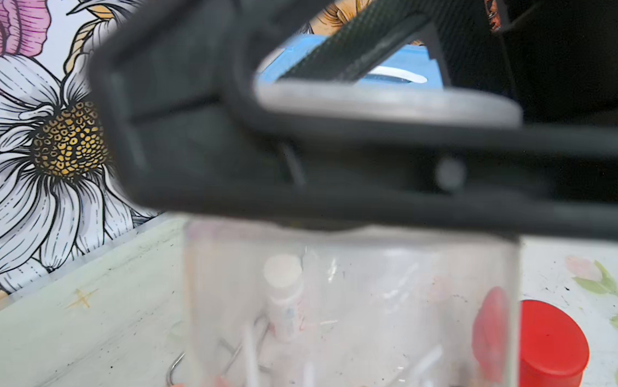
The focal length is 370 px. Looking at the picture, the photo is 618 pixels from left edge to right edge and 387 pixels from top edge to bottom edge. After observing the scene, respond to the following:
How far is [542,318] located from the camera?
0.286 metres

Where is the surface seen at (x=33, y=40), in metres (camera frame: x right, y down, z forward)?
(-0.285, -0.150, 0.429)

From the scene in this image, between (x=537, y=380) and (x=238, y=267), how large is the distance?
11.80 inches

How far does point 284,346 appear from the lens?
6.5 cm

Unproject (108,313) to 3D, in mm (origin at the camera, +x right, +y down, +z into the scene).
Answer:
(-229, 131, 454)

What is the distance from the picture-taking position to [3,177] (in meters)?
0.457

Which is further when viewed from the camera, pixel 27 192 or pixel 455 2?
pixel 27 192

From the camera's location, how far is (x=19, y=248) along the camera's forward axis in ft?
1.627

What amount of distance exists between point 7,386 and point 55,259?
17.1cm

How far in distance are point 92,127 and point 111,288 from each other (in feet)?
0.618

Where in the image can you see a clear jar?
(348,296)

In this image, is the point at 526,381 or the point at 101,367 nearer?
the point at 526,381

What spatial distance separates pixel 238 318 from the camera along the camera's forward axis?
0.067 m

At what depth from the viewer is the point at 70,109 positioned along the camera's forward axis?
476mm

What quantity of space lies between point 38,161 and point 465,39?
0.519 m

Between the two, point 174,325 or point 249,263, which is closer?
point 249,263

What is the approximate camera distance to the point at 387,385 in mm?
65

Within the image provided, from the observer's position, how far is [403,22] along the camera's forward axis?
100mm
